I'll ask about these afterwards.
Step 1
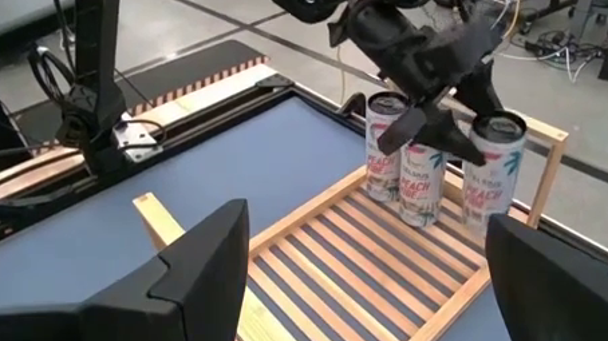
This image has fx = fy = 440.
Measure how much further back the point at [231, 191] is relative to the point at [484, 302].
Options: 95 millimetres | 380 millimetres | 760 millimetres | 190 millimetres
190 millimetres
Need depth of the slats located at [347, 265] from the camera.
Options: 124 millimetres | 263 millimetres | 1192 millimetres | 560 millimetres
560 millimetres
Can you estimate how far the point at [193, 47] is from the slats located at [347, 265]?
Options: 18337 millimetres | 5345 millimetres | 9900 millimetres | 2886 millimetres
2886 millimetres
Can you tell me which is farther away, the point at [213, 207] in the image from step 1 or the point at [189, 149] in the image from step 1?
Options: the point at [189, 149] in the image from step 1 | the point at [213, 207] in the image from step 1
the point at [189, 149] in the image from step 1
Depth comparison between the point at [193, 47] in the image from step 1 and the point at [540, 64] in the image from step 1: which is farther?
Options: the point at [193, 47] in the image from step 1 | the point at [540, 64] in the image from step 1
the point at [193, 47] in the image from step 1
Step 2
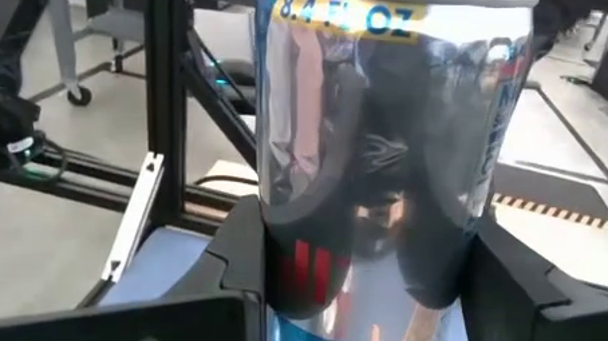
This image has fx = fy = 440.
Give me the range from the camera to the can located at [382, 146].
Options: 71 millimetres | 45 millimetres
71 millimetres
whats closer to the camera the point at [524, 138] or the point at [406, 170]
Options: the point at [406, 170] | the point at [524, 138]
the point at [406, 170]
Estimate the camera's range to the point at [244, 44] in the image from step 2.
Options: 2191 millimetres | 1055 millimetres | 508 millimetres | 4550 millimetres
1055 millimetres
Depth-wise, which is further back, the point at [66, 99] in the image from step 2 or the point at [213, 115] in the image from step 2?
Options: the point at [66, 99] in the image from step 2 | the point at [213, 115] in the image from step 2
the point at [66, 99] in the image from step 2
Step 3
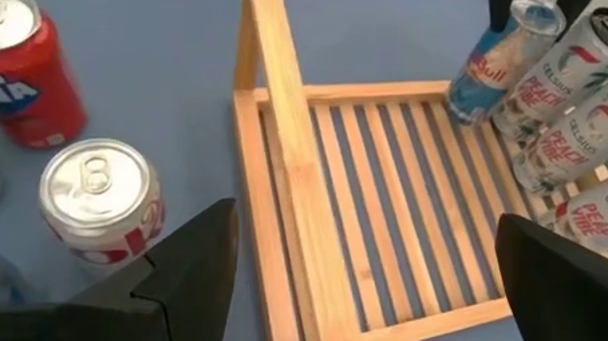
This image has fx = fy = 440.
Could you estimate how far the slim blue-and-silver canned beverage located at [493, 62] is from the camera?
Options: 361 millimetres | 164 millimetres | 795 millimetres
361 millimetres
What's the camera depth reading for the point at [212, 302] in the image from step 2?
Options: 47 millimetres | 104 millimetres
47 millimetres
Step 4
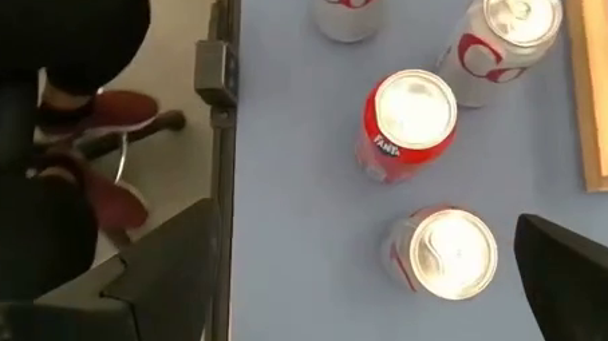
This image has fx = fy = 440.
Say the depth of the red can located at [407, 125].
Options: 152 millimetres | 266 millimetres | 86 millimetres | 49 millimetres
266 millimetres
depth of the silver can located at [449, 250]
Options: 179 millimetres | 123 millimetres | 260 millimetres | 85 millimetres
260 millimetres
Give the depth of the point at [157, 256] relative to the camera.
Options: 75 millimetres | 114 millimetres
75 millimetres
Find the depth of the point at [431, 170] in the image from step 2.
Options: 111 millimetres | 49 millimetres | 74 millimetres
74 millimetres
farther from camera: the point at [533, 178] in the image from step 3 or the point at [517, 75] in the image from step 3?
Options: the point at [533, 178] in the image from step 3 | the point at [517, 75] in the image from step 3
the point at [533, 178] in the image from step 3
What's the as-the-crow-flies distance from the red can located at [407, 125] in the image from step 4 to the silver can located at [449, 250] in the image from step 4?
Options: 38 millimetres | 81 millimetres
81 millimetres
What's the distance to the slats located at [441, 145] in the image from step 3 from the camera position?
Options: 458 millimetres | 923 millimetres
458 millimetres
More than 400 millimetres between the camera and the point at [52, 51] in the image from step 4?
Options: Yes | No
Yes
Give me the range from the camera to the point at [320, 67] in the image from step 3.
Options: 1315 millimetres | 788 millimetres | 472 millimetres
472 millimetres
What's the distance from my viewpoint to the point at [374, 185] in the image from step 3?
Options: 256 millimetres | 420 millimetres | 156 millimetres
420 millimetres
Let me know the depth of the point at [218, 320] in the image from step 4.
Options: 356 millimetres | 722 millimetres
356 millimetres
